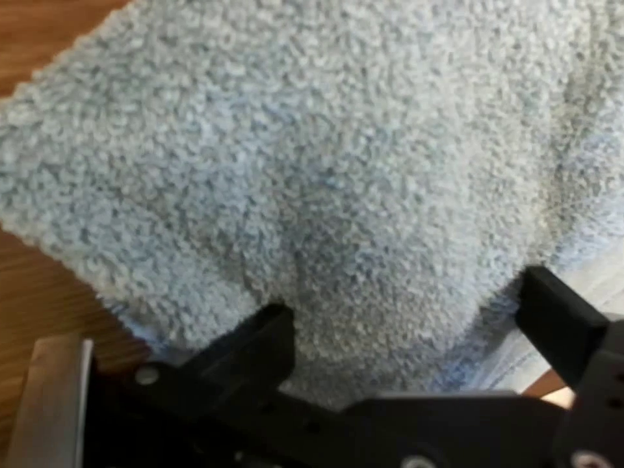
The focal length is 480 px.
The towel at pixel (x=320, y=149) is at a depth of 115 mm.
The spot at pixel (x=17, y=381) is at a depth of 122 mm.
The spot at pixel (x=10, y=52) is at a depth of 94 mm.
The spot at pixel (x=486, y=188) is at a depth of 134 mm.
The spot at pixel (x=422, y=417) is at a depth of 85 mm.
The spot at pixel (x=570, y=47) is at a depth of 126 mm.
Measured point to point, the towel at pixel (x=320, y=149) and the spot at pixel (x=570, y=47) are 73 mm apart.
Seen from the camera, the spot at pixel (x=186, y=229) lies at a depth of 117 mm.
